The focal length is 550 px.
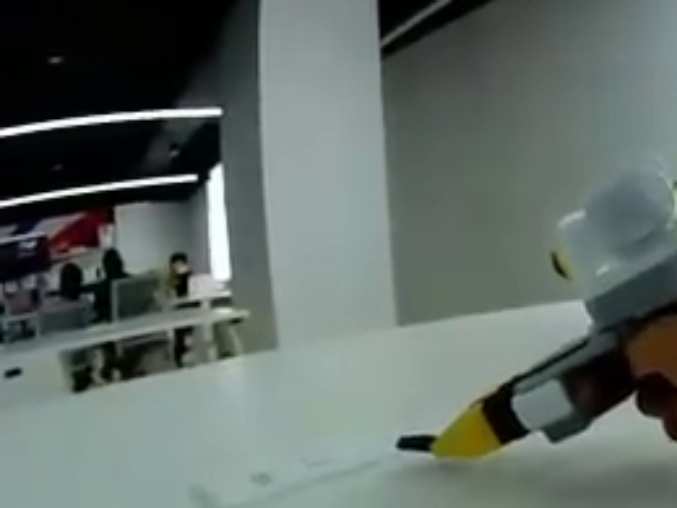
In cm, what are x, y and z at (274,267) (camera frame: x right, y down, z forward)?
(-29.1, 5.3, 252.0)

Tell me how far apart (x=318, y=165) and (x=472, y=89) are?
3.664 ft

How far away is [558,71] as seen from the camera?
8.460 ft

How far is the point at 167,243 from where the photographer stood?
548.9 centimetres

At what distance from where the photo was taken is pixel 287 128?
2.540 m

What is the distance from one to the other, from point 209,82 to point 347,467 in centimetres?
431.1

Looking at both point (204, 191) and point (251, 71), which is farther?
point (204, 191)

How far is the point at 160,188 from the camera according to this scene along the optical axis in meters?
5.768

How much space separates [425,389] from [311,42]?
237.6cm

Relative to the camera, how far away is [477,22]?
9.886 feet

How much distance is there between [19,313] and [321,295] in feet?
9.068

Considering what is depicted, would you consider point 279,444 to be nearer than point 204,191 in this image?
Yes

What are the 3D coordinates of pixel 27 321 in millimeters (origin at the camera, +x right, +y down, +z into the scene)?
(-2297, 344, 3564)

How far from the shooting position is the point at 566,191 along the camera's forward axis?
2.581m

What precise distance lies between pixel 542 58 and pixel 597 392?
2797 mm

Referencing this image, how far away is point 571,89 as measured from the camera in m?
2.520

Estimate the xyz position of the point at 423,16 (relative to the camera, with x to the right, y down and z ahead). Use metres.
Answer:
(0.435, -1.451, 3.093)

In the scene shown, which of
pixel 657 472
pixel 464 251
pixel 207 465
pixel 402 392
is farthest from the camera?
pixel 464 251

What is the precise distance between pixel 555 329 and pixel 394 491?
593mm

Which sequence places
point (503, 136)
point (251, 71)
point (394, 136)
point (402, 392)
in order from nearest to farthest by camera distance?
point (402, 392)
point (251, 71)
point (503, 136)
point (394, 136)

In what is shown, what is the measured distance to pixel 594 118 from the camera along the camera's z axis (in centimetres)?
242.1

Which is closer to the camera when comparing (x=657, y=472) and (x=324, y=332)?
(x=657, y=472)

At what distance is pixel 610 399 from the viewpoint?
0.255m
